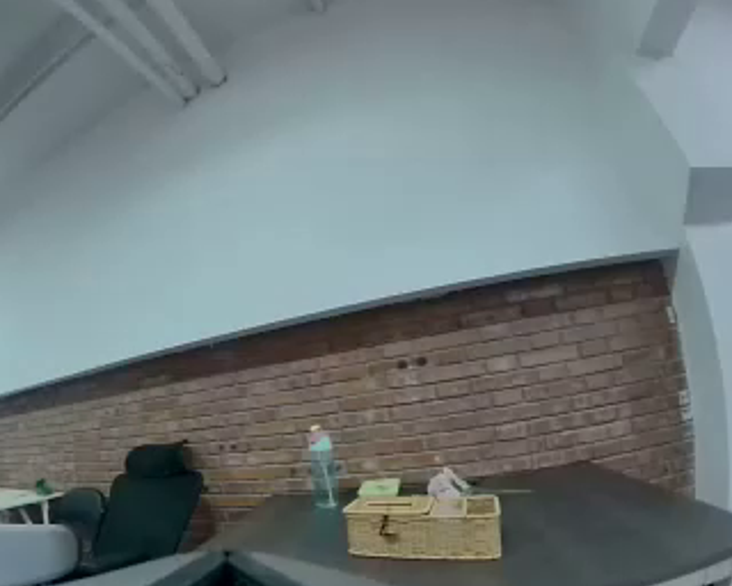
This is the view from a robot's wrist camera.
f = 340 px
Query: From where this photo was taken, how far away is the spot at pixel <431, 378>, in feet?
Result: About 4.3 ft
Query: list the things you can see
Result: Wicker box, blue bottle, green item, crumpled white item, dark table, black chair with a headrest, part of a white table, and a brick wall.
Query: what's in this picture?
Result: A room with a brick and white wall, a dark table holding a wicker box and a translucent blue bottle, and a black chair off to the left.
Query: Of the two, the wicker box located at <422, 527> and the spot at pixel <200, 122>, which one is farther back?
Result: The spot at pixel <200, 122>
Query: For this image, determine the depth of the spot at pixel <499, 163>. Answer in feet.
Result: About 4.5 ft
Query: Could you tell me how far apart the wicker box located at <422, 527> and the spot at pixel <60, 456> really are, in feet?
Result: About 6.8 ft
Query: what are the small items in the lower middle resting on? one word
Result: Table
